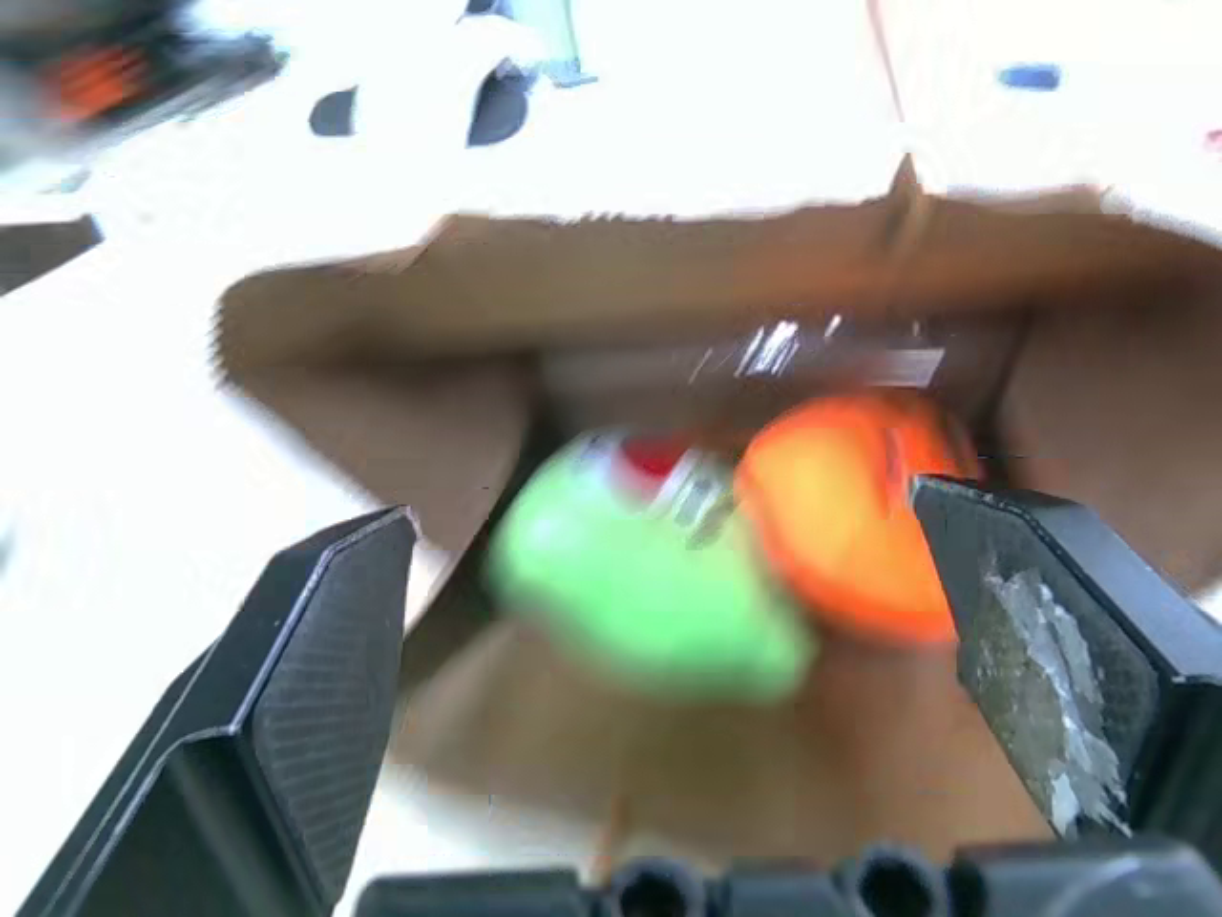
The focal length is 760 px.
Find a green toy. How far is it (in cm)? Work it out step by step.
Location: (621, 545)
Edge pixels: (525, 485), (811, 657)
Span in the image = √((811 − 525)² + (657 − 485)²) = 334 px
Physical span ≈ 9.3 cm
Depth = focal length × physical span ÷ span in the image = 760 × 9.3 ÷ 334 = 21.2 cm
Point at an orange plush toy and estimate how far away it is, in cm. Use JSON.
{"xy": [825, 472], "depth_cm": 20.0}
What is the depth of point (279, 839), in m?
0.064
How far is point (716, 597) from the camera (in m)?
0.195
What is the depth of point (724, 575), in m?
0.197
